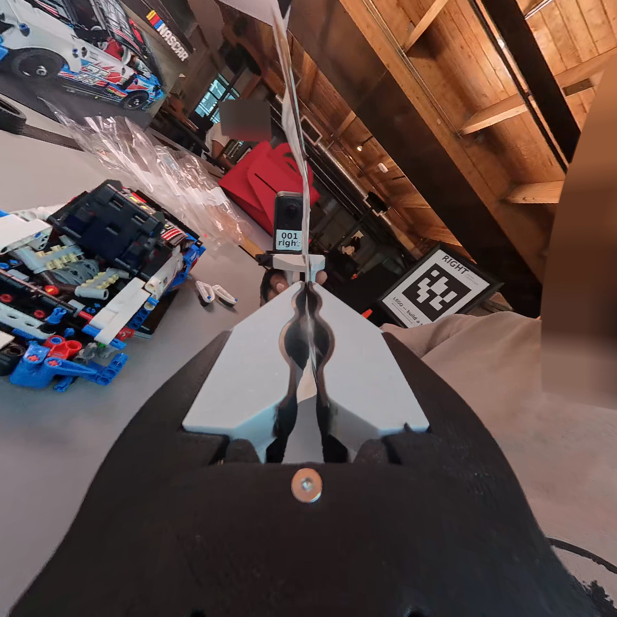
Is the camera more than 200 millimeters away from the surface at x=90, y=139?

Yep

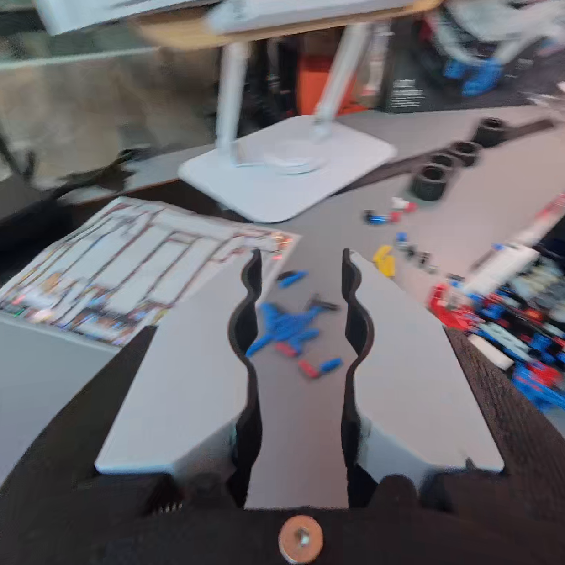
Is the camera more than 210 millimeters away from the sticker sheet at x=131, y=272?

Yep

